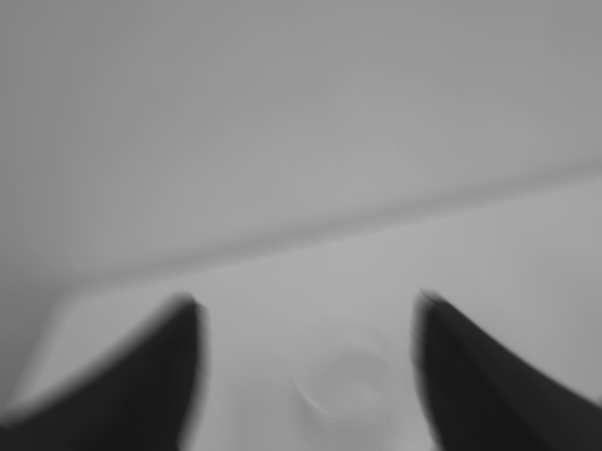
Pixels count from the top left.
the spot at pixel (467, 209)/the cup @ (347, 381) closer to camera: cup @ (347, 381)
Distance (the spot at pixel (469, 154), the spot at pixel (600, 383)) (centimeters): 27.5
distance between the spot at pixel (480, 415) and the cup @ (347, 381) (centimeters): 28.4
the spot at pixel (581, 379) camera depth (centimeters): 34.5
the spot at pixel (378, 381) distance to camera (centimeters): 33.3
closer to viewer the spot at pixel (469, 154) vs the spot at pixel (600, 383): spot at pixel (600, 383)
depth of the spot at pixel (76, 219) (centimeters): 52.2
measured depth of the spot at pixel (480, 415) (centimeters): 8.2
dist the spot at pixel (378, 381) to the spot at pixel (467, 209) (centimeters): 28.5
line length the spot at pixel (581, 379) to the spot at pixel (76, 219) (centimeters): 50.5
